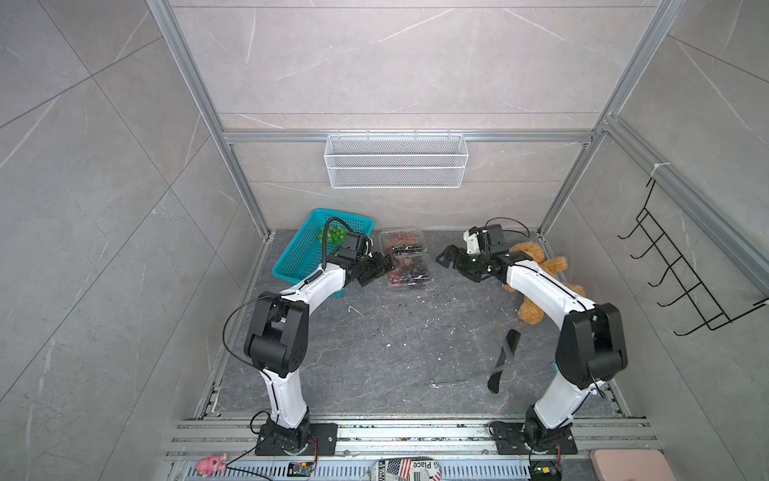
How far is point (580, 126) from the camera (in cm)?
92.6
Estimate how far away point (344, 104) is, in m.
0.875
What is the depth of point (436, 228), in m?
1.255
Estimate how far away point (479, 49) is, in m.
0.764
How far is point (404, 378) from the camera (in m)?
0.852
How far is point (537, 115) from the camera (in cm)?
90.2
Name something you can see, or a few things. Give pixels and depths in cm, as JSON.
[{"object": "white wire mesh shelf", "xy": [348, 165], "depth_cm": 95.5}, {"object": "pink pig toy", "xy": [206, 466], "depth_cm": 69.3}, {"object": "black wire hook rack", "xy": [694, 284], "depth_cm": 63.2}, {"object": "black knife", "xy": [512, 337], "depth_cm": 94.7}]
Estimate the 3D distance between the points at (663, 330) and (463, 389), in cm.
53.0
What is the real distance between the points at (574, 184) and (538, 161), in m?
0.172
